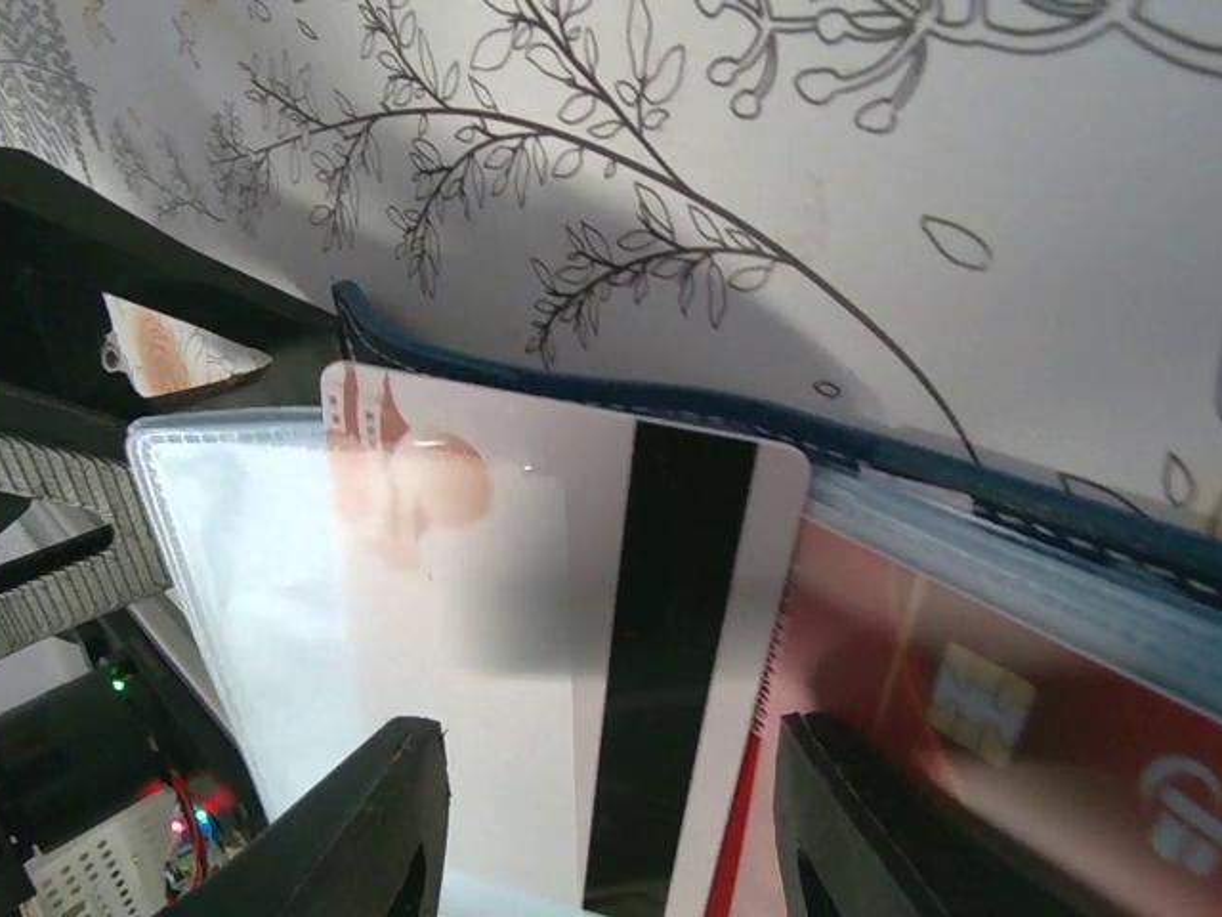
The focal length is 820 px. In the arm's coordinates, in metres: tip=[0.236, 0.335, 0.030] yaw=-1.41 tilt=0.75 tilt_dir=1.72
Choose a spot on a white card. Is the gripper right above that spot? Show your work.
White card: pixel (556, 631)
Going straight down, the gripper lands at: (674, 715)
Offset right in the image ≈ -0.015 m
Offset up in the image ≈ 0.008 m
Image right, in the arm's axes = (cos(yaw), sin(yaw)) = (cos(-1.41), sin(-1.41)) = (0.160, -0.987)
Image up, in the arm's axes = (-sin(yaw), cos(yaw)) = (0.987, 0.160)
Move = offset right × image right + offset up × image up = -0.015 × (0.160, -0.987) + 0.008 × (0.987, 0.160) = (0.005, 0.016) m
Target = tip + move = (0.236, 0.335) + (0.005, 0.016) = (0.241, 0.351) m
Length of the move = √(0.005² + 0.016²) = 0.017 m
Lined up (within 0.02 m)? 0.017 < 0.02, so yes
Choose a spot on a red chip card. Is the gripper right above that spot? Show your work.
Red chip card: pixel (1091, 765)
Going straight down, the gripper lands at: (674, 715)
Offset right in the image ≈ 0.041 m
Offset up in the image ≈ 0.011 m (measured parallel to the ground, though from here the point appears below the landing spot)
Image right, in the arm's axes = (cos(yaw), sin(yaw)) = (cos(-1.41), sin(-1.41)) = (0.160, -0.987)
Image up, in the arm's axes = (-sin(yaw), cos(yaw)) = (0.987, 0.160)
Move = offset right × image right + offset up × image up = 0.041 × (0.160, -0.987) + 0.011 × (0.987, 0.160) = (0.017, -0.039) m
Target = tip + move = (0.236, 0.335) + (0.017, -0.039) = (0.253, 0.296) m
Length of the move = √(0.017² + (-0.039)²) = 0.043 m
Lined up (within 0.02 m)? 0.043 ≥ 0.02, so no
